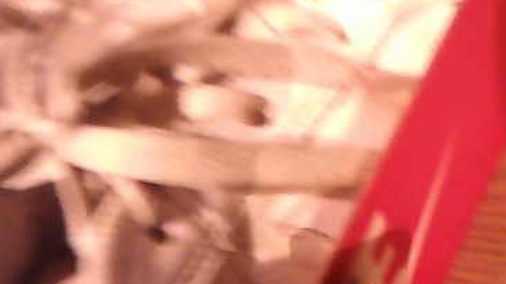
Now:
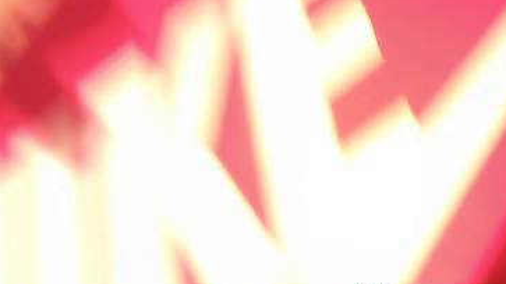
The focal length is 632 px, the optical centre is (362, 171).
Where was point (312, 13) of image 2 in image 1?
out of view
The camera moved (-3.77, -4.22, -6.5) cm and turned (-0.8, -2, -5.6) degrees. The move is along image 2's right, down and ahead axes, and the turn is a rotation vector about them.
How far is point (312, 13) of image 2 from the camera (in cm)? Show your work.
In image 1: out of view, so can't triangulate
Estimated depth: about 21.1 cm
